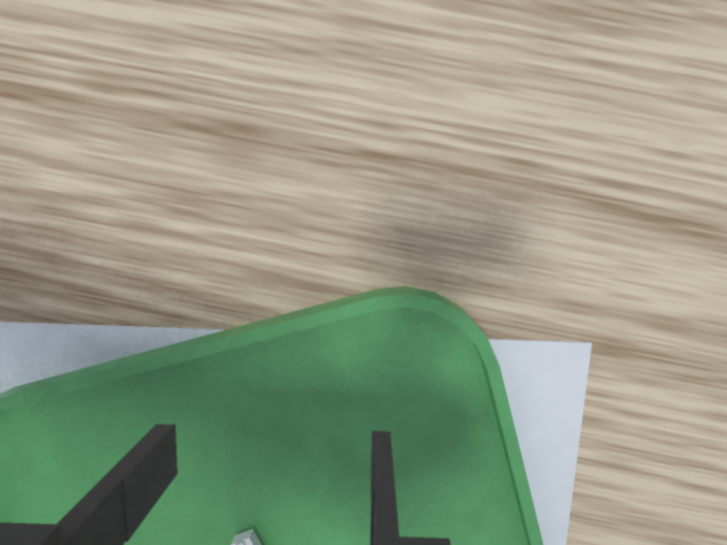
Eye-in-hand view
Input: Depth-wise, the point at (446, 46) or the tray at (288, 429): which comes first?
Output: point at (446, 46)
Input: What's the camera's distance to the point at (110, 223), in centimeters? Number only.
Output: 22.0
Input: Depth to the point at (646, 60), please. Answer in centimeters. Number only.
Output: 19.6
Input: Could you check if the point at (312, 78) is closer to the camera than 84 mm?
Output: No.
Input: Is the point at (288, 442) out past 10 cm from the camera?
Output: Yes.
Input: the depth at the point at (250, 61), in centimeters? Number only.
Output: 20.2
